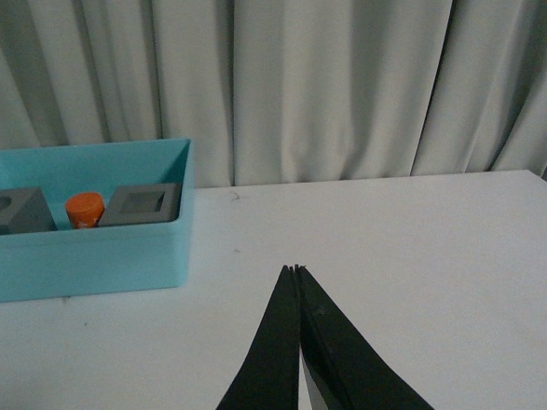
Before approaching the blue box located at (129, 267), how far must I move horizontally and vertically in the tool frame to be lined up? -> 5.8 in left, then 8.8 in down
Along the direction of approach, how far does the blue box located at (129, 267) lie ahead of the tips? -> approximately 9.9 in
